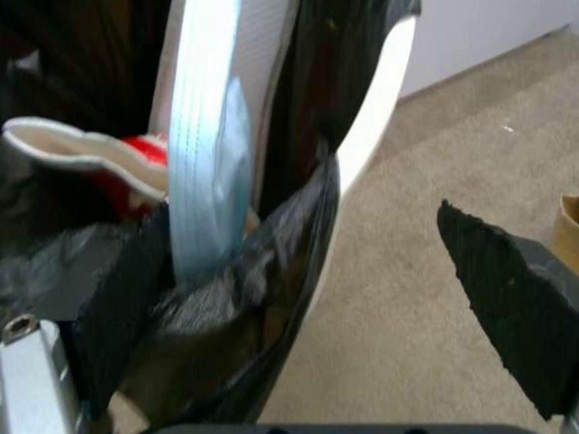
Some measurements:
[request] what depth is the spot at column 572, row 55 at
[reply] 99.7 centimeters
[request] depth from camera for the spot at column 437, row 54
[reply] 87.7 centimeters
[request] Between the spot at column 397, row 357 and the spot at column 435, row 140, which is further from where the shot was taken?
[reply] the spot at column 435, row 140
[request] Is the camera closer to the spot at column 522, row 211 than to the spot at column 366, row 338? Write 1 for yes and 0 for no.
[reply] 0
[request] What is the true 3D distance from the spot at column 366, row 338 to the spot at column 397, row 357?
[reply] 4.7 centimeters
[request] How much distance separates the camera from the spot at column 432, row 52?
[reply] 86.7 centimeters
